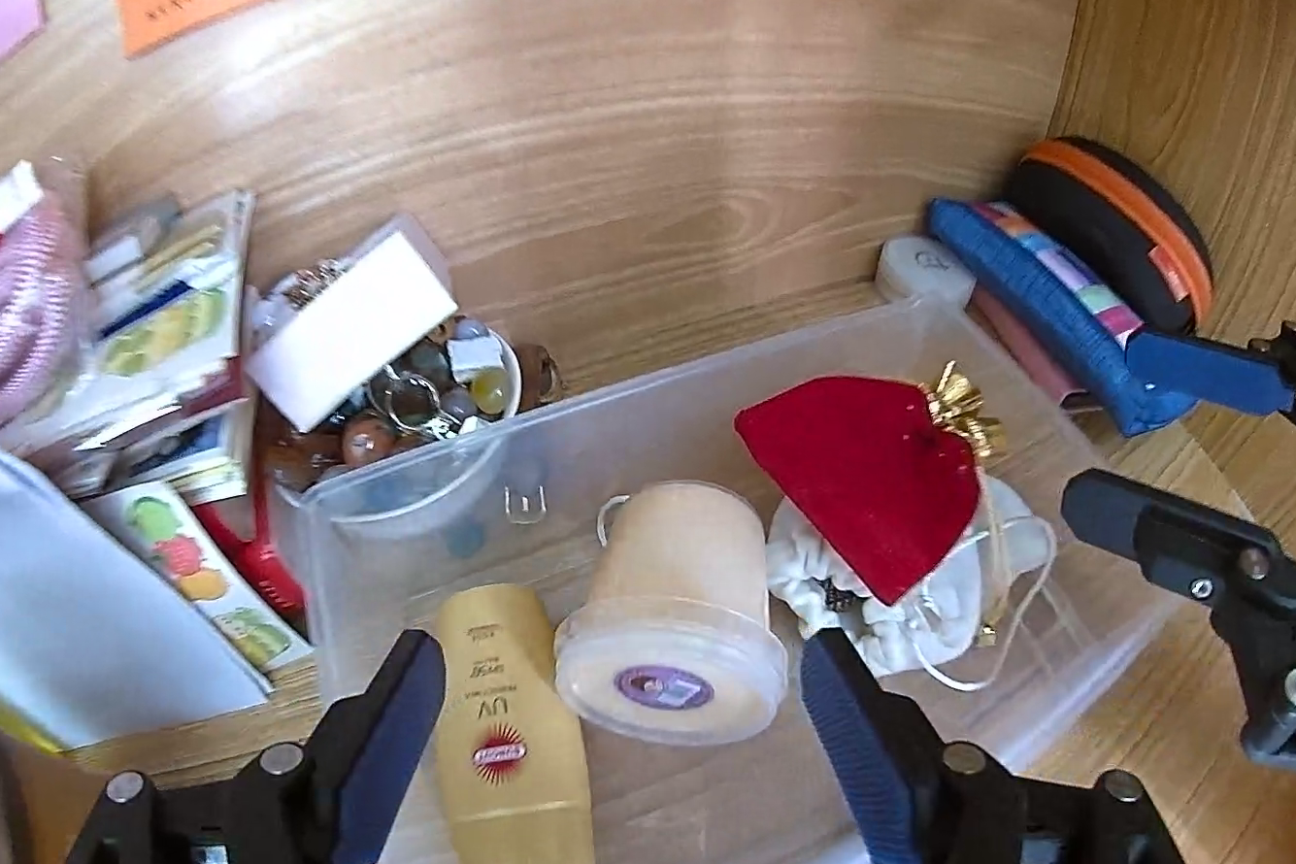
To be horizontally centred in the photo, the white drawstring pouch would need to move left.
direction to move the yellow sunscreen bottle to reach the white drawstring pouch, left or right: right
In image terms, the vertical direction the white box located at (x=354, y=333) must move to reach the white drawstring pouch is down.
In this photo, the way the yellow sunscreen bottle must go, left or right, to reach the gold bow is right.
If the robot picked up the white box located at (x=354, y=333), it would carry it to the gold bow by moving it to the right in the frame.
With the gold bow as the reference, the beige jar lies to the left in the picture.
